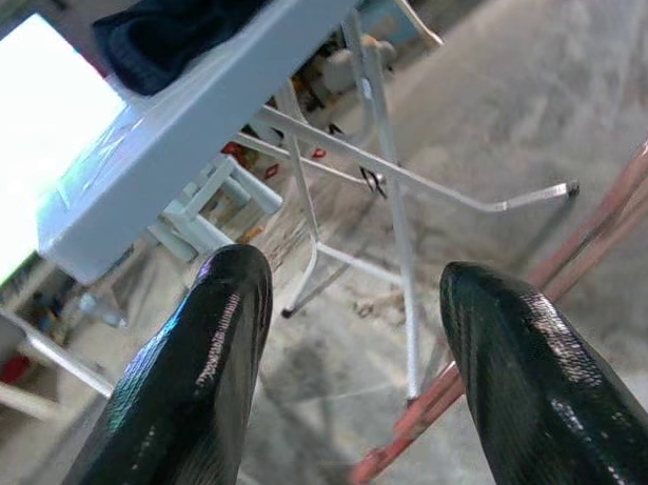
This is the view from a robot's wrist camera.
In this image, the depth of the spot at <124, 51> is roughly 41.0 cm.
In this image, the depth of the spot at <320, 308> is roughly 121.6 cm.
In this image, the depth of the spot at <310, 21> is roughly 38.4 cm.
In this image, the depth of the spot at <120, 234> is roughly 34.9 cm.
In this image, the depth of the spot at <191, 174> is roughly 36.5 cm.
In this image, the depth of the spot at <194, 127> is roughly 34.7 cm.
